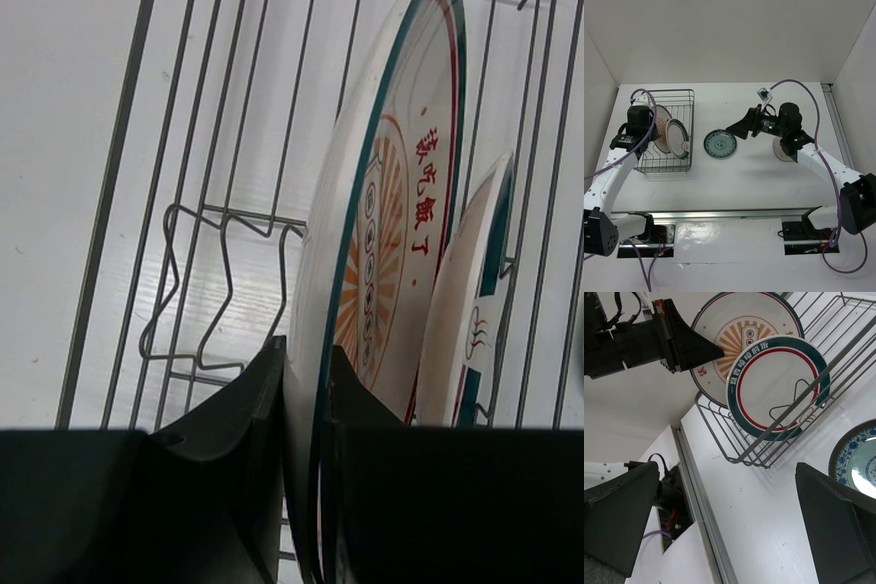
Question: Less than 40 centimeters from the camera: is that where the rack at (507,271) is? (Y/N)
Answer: Y

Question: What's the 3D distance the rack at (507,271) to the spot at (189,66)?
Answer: 26.3 centimeters

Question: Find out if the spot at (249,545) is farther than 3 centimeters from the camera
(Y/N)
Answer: Y

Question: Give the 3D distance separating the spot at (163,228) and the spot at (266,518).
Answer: 27.7 centimeters

